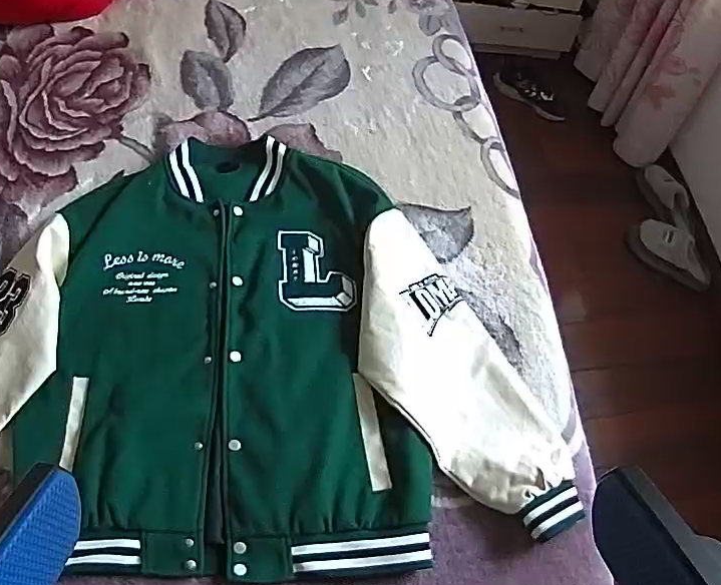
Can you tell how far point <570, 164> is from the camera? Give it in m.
1.678 m from the camera.
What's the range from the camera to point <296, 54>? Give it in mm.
I'd say 1153 mm.
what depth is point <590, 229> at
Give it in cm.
Estimated at 156.6 cm.
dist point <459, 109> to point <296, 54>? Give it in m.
About 0.342 m.
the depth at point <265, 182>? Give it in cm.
94.6 cm, roughly.
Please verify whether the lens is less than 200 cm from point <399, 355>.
yes
